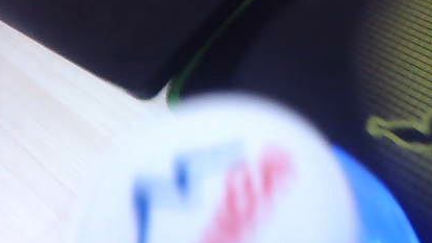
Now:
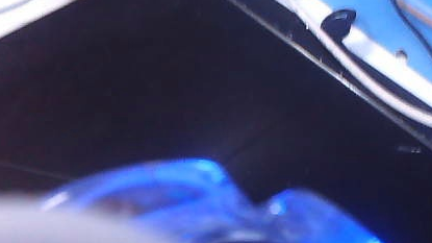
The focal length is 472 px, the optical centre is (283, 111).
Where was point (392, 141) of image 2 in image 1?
out of view
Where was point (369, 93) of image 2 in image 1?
out of view
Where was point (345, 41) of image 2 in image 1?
out of view
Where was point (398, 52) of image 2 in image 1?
out of view
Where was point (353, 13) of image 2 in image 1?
out of view
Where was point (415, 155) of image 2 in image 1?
out of view
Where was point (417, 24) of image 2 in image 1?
out of view
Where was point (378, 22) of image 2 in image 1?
out of view
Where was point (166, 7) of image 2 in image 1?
out of view
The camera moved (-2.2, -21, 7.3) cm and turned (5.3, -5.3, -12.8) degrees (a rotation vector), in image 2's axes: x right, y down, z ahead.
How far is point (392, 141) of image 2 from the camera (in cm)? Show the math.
In image 1: out of view, so can't triangulate
Depth ≈ 25.5 cm
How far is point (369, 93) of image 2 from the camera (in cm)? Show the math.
In image 1: out of view, so can't triangulate
Depth ≈ 27.7 cm
